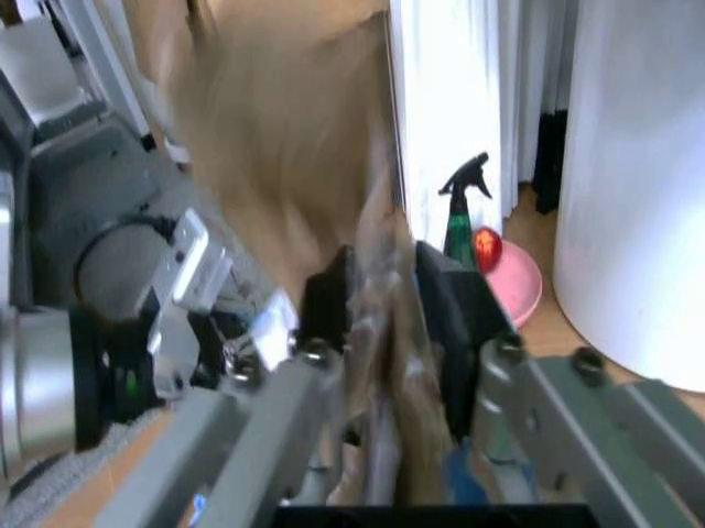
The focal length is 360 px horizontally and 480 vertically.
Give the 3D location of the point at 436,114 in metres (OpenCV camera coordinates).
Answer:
(0.171, -0.227, 0.701)

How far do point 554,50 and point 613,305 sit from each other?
0.527m

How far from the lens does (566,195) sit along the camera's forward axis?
600 millimetres

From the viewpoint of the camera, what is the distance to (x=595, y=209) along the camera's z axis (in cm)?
53.5

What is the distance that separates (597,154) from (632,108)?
2.79 inches

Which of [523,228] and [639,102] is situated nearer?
[639,102]

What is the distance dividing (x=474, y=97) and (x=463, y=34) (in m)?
0.087

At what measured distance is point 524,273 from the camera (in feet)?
2.406

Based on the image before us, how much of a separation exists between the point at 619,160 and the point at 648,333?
20.5cm

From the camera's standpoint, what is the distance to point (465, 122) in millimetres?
696

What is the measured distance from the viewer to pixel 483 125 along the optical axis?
68.9cm

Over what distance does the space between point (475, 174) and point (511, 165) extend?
23.4 cm

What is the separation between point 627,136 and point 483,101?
26.1 cm

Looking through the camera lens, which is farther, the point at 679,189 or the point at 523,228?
the point at 523,228

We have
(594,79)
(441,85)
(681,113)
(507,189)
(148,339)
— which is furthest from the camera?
(507,189)

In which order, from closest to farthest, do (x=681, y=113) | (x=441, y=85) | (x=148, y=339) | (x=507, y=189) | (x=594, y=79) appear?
(x=148, y=339)
(x=681, y=113)
(x=594, y=79)
(x=441, y=85)
(x=507, y=189)

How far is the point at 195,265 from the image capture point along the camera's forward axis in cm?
24.3

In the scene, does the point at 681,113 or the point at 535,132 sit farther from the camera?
the point at 535,132

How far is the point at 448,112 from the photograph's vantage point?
0.695m

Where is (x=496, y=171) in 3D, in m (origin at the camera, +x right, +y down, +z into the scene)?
(0.299, -0.150, 0.727)

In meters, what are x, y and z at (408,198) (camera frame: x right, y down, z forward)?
(0.144, -0.130, 0.878)

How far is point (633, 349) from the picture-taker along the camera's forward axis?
1.814 feet

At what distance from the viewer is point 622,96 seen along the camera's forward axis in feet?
1.484
